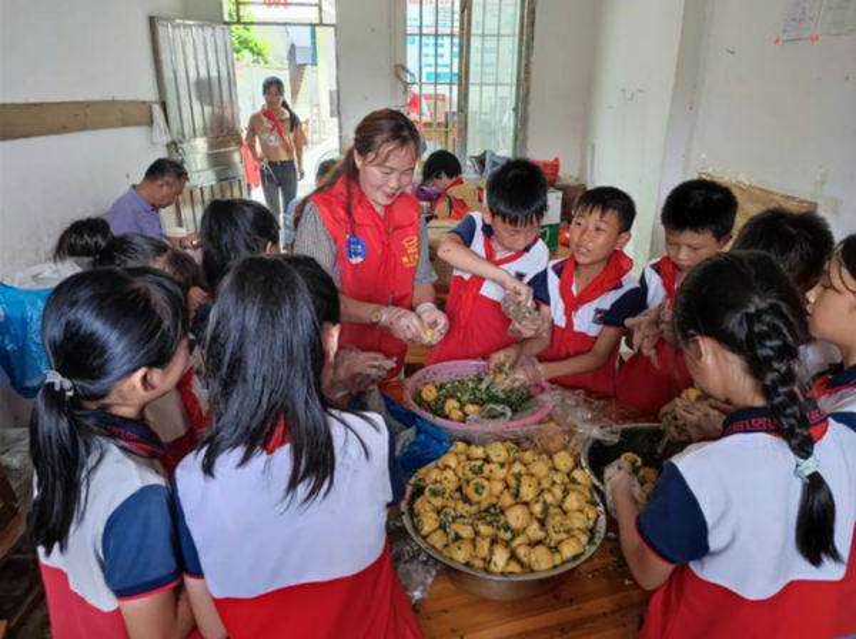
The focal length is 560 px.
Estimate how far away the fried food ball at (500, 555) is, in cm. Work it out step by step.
Opposite edges: (502, 543), (496, 573)
Physical span ≈ 6.3 cm
Span in the image = √((502 − 496)² + (573 − 543)²) = 31 px
Distance from the camera = focal length × physical span / span in the image = 560 × 6.3 / 31 = 113.8 cm
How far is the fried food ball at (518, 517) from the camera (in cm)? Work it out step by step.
Opposite edges: (504, 517), (531, 517)
Physical span ≈ 5.8 cm
Span in the image = 531 − 504 = 27 px
Distance from the camera = focal length × physical span / span in the image = 560 × 5.8 / 27 = 120.3 cm
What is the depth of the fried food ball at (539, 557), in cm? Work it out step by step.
Opposite edges: (540, 544), (540, 571)
Physical span ≈ 5.5 cm
Span in the image = 571 − 544 = 27 px
Distance from the camera = focal length × physical span / span in the image = 560 × 5.5 / 27 = 114.1 cm
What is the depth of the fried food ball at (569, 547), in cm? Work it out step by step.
Opposite edges: (561, 559), (585, 545)
Physical span ≈ 5.7 cm
Span in the image = √((585 − 561)² + (559 − 545)²) = 28 px
Distance from the camera = focal length × physical span / span in the image = 560 × 5.7 / 28 = 114.0 cm
